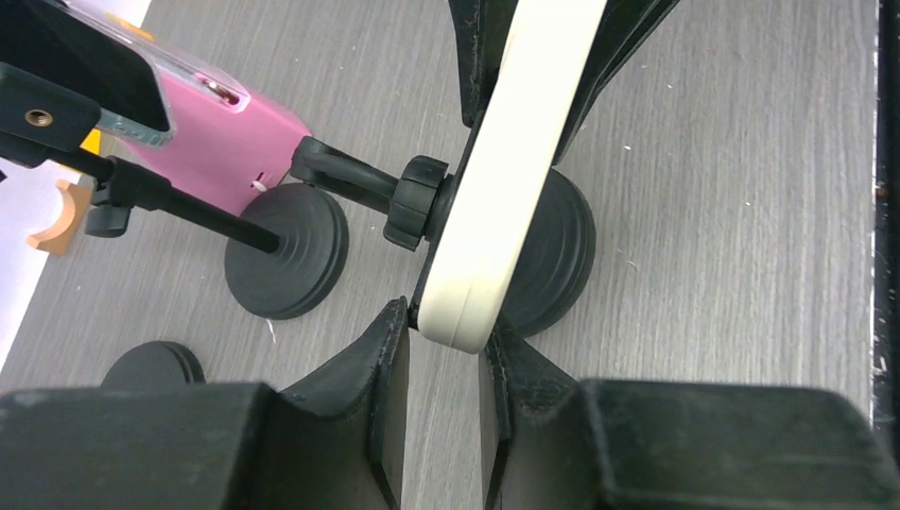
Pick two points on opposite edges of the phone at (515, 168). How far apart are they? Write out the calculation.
Physical span ≈ 1.5 cm
Edge pixels: (470, 153), (544, 179)
Span in the image = √((544 - 470)² + (179 - 153)²) = 78 px
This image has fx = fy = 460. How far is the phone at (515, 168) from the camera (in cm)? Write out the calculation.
Distance = focal length × physical span / span in the image = 460 × 1.5 / 78 = 8.8 cm
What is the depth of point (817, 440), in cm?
3.1
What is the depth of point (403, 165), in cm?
35.9
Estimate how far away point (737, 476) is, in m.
0.03
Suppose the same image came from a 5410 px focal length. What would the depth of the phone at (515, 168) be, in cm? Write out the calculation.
Distance = focal length × physical span / span in the image = 5410 × 1.5 / 78 = 104.0 cm
